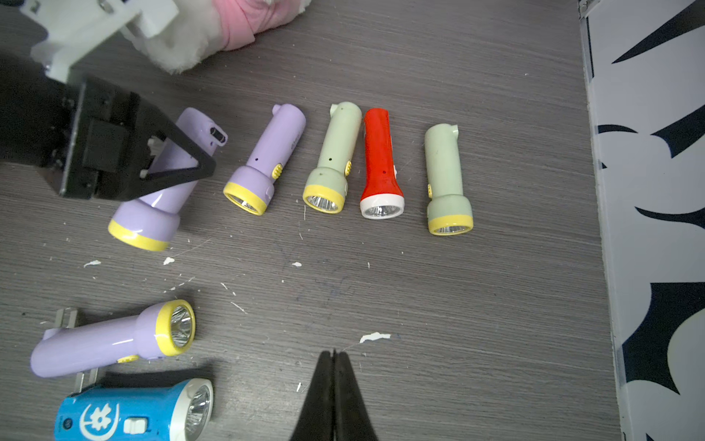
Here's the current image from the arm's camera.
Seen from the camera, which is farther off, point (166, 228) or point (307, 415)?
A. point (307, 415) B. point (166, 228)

B.

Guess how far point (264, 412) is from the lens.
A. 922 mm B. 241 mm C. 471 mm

B.

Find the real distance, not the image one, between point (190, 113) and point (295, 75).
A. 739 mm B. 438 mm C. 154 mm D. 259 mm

C.

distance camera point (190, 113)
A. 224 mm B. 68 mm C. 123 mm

A.

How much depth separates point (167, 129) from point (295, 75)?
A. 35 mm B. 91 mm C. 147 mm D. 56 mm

C.

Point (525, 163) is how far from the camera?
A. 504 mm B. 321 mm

B.

